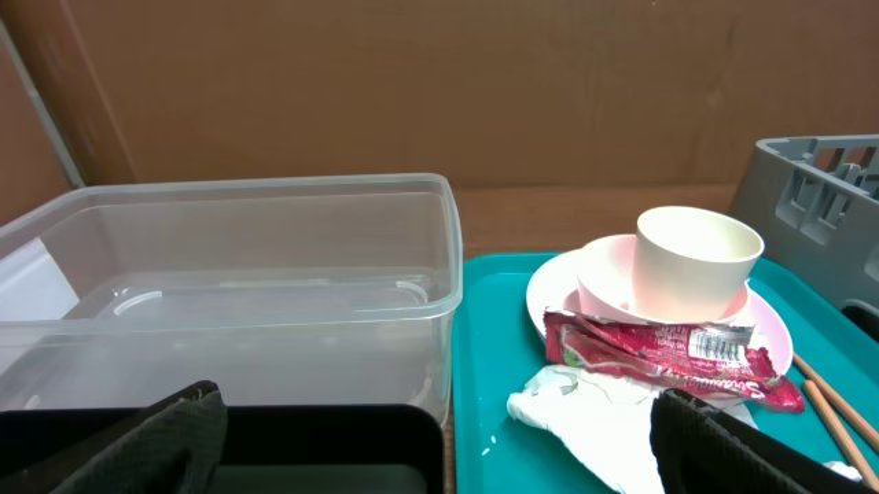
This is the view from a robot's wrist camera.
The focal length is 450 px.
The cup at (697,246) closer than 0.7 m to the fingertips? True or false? True.
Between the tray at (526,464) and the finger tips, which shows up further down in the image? The tray at (526,464) is further down in the image.
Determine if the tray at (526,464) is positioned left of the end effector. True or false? False.
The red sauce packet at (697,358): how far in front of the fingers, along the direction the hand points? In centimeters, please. About 14.3 cm along the axis.
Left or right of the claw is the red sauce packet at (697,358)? Looks like right.
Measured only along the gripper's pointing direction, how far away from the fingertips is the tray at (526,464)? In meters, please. 0.106 m or so.
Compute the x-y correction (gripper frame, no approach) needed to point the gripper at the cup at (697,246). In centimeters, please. To line the gripper up with the cup at (697,246) in its own frame, it should move 17.4 cm to the right and 5.9 cm down.
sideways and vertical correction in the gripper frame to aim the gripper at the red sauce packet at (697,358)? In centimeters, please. It's 15.7 cm to the right and 10.7 cm down.
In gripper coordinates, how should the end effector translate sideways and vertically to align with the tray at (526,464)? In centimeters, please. The sideways and vertical offset from the gripper's axis to the tray at (526,464) is 5.0 cm to the right and 15.3 cm down.
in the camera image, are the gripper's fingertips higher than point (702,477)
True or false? True.
